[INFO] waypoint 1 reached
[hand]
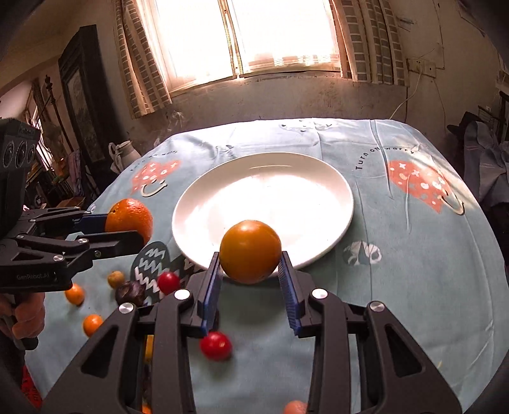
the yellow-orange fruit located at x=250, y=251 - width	3.5 cm
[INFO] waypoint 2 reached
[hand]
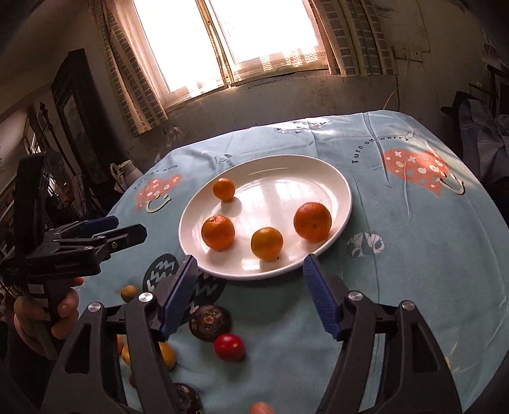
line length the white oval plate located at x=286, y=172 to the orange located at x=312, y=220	16.1 cm
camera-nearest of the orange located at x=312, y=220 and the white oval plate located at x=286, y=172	The orange
